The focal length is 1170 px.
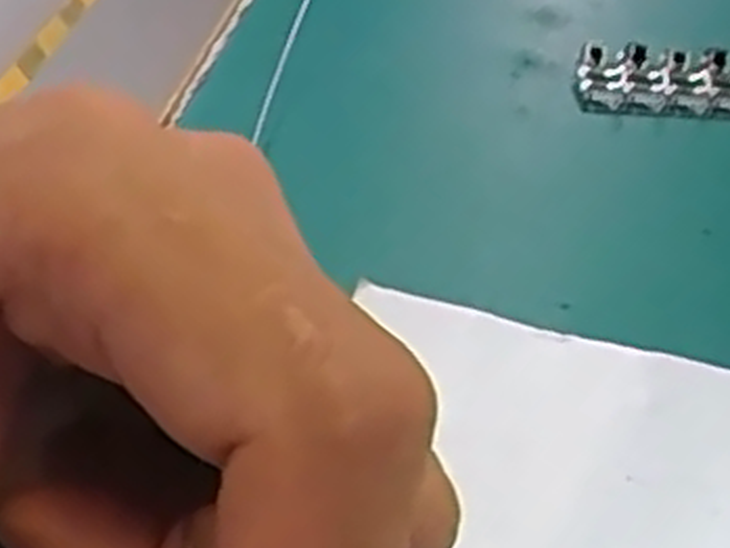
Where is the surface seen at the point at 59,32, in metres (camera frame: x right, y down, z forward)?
(-0.447, -0.353, 1.722)

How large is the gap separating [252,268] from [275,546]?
0.03 m

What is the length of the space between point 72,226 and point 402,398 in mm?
39

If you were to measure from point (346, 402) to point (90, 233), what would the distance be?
1.31 inches

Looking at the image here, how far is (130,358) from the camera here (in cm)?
11.5

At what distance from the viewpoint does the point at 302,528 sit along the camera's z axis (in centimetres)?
10.1

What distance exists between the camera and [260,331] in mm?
108

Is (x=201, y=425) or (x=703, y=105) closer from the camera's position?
(x=201, y=425)

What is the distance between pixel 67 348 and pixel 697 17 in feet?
1.06

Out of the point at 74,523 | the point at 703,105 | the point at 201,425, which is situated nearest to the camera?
the point at 201,425

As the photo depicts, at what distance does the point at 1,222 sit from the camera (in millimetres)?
119

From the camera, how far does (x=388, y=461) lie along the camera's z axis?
107mm

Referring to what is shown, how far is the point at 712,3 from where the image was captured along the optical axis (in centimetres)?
39.0

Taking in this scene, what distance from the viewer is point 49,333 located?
122 millimetres

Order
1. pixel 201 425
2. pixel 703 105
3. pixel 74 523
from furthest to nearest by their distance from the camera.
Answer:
1. pixel 703 105
2. pixel 74 523
3. pixel 201 425

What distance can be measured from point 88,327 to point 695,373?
5.37 inches

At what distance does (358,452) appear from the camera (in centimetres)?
10.3

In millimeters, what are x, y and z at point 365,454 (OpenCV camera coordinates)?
(0, 16, 104)

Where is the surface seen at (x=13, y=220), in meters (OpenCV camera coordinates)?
(-0.036, -0.005, 0.120)

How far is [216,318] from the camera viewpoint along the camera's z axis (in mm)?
109

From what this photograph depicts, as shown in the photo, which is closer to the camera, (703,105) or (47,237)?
(47,237)

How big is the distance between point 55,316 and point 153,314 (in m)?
0.01
